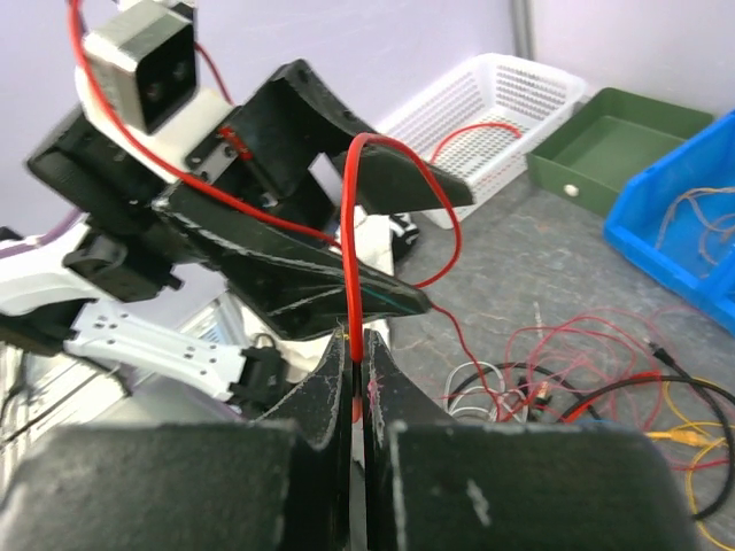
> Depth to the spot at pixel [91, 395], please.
roughly 860 mm
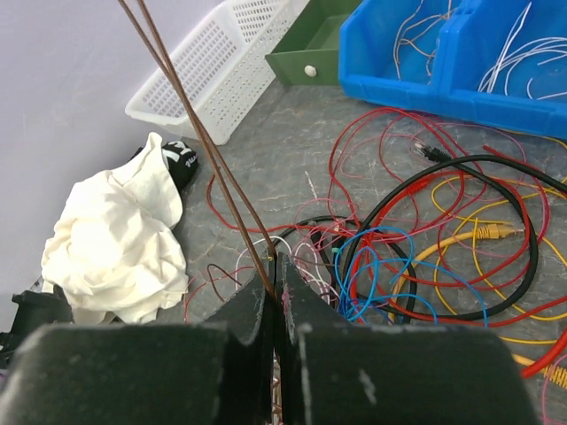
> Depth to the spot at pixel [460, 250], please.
roughly 346 mm
